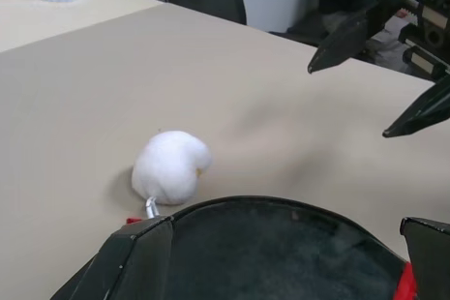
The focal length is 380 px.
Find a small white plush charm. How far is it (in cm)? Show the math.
Position in the image: (167, 168)
Endpoints: (146, 207), (189, 135)
Size in the image = sqrt((189 - 146)^2 + (207 - 135)^2) = 84 px
True size: about 6.3 cm
Depth = focal length * true size / size in the image = 380 * 6.3 / 84 = 28.5 cm
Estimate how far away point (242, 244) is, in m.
0.255
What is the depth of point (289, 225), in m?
0.275
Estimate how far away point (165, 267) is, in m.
0.095
